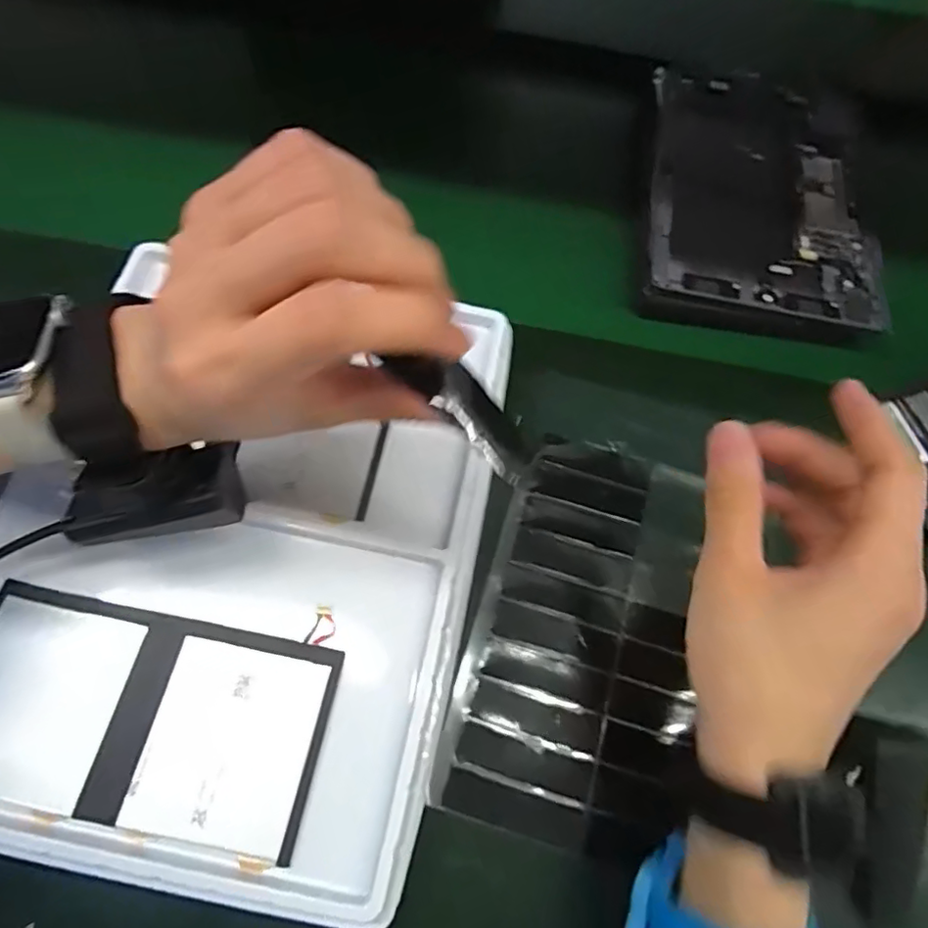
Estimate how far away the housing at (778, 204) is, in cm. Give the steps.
Opposite edges: (759, 76), (759, 333)
Actual span ≈ 20.0 cm
Span in pixels = 333 − 76 = 257 px
Focal length ≈ 600 px
Distance = focal length × actual span / span in pixels = 600 × 20.0 / 257 = 46.7 cm
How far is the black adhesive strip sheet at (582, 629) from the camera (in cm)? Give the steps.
Opposite edges: (634, 457), (535, 839)
Actual span ≈ 22.2 cm
Span in pixels = √((634 − 535)² + (839 − 457)²) = 395 px
Distance = focal length × actual span / span in pixels = 600 × 22.2 / 395 = 33.7 cm
